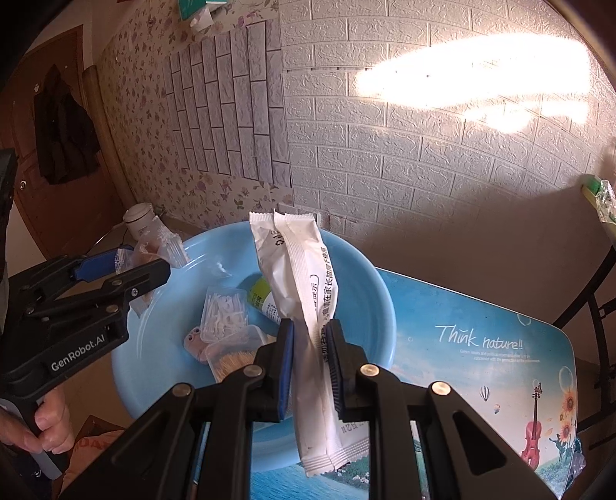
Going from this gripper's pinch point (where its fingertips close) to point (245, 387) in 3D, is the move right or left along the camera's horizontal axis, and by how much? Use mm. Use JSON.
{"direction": "left", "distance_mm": 22}

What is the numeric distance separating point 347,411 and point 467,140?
62.0cm

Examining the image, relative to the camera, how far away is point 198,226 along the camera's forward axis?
129.3 cm

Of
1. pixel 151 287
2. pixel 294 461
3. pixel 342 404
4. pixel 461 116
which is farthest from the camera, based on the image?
pixel 461 116

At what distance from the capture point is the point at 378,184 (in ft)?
2.067

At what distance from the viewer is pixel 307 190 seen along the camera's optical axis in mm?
766

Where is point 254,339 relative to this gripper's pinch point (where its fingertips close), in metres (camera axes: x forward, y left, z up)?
(0.077, 0.051, -0.033)

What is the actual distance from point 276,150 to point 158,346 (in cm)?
69.4

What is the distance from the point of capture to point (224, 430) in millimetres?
48

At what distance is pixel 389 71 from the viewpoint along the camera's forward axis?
1.302 ft

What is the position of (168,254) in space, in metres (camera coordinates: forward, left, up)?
(0.149, 0.102, 0.007)

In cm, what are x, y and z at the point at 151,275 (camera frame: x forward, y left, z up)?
(13.3, 10.7, -0.8)

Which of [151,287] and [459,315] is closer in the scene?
[151,287]

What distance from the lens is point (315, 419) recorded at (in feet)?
0.315

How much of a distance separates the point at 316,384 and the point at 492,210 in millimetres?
657

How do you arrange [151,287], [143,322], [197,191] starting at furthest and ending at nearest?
1. [197,191]
2. [143,322]
3. [151,287]

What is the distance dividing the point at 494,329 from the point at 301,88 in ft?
2.324

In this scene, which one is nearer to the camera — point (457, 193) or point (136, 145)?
point (457, 193)

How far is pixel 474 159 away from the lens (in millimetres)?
435

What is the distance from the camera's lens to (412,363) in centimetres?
23.2

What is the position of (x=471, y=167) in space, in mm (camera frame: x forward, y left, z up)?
(456, -411, 244)

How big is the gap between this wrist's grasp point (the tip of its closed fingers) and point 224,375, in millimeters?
124

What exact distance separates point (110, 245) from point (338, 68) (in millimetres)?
1921

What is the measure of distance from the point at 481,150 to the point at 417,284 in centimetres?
41.7

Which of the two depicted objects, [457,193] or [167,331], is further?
[457,193]

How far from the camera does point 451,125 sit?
0.416 metres

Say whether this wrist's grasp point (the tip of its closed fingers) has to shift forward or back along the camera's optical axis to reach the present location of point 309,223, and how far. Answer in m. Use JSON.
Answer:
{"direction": "forward", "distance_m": 0.049}
